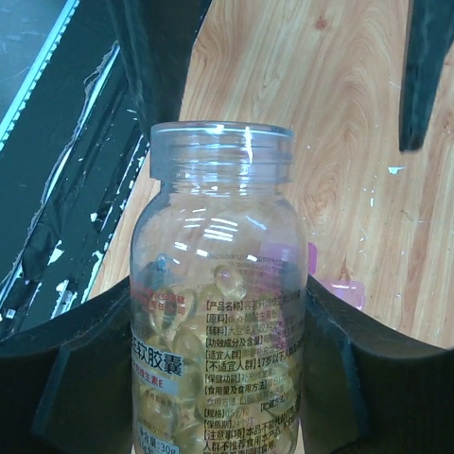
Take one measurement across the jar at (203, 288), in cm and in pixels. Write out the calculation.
True size ≈ 4.5 cm
Opposite edges: (131, 288), (305, 288)
Size in the image = 305 − 131 = 174 px
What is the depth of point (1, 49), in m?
0.337
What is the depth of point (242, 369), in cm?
8.6
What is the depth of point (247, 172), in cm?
8.6
